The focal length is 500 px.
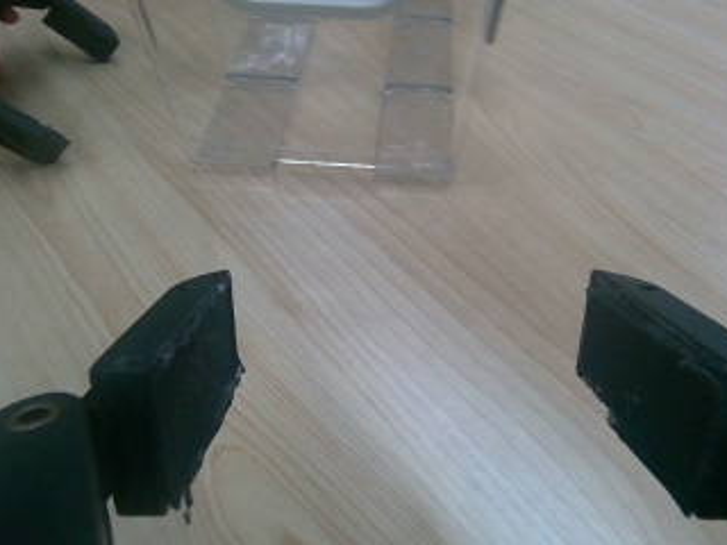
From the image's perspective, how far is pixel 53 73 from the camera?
1.070ft

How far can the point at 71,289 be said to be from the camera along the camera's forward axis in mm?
233

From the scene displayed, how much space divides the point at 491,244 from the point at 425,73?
0.457ft

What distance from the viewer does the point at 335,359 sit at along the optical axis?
210mm

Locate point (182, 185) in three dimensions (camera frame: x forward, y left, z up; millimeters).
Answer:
(268, 98, 48)

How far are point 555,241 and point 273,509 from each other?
6.90 inches

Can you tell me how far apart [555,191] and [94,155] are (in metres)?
0.258

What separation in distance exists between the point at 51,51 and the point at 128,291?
223 millimetres

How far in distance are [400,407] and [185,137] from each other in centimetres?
20.0

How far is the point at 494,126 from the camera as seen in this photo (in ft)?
0.954

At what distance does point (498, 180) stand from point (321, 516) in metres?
0.186

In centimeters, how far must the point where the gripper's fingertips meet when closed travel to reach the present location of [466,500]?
10.6

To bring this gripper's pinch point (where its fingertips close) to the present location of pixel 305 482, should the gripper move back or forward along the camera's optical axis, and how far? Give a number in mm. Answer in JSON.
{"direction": "forward", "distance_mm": 71}

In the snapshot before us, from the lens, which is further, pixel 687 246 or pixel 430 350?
pixel 687 246

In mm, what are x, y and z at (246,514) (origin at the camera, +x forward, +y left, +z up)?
(178, 42, -88)

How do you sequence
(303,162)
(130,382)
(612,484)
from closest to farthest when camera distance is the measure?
(130,382), (612,484), (303,162)

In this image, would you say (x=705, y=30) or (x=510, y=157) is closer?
(x=510, y=157)

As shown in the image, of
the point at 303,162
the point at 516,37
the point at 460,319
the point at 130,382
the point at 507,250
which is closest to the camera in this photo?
the point at 130,382

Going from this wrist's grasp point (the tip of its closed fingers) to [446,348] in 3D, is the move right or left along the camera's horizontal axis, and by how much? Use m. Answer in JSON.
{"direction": "right", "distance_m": 0.027}

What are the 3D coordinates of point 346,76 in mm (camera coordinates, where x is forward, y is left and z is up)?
(319, 11, 127)

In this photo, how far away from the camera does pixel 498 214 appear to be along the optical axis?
254 mm

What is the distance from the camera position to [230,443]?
192 millimetres

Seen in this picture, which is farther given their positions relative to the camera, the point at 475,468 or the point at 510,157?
the point at 510,157

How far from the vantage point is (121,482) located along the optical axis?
68 millimetres

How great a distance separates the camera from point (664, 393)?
7.5 centimetres

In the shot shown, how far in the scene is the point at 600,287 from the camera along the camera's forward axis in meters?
0.091

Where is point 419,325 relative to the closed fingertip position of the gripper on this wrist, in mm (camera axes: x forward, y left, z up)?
(107, -16, -17)
